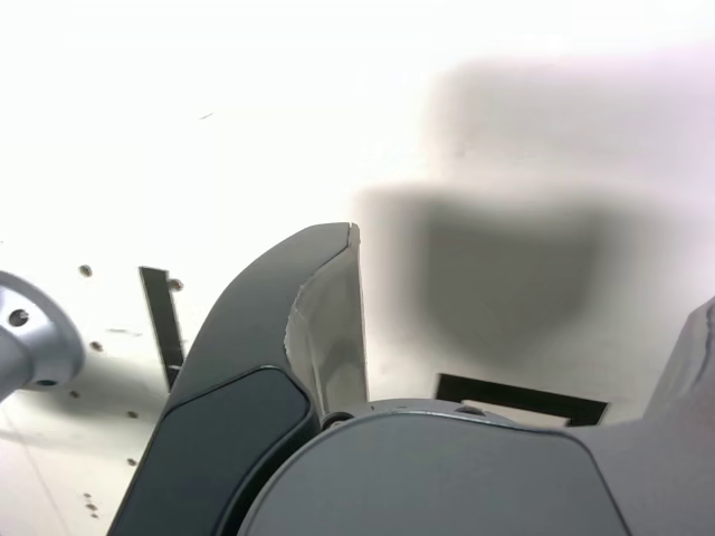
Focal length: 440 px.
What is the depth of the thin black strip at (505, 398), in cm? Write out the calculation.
Physical size ≈ 9.5 cm
Edges: (438, 387), (601, 416)
Size in pixels = sqrt((601 - 438)^2 + (416 - 387)^2) = 166 px
Distance = focal length * physical size / size in pixels = 440 * 9.5 / 166 = 25.2 cm
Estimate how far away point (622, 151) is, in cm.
18.2
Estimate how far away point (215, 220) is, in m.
0.241
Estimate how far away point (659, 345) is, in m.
0.223
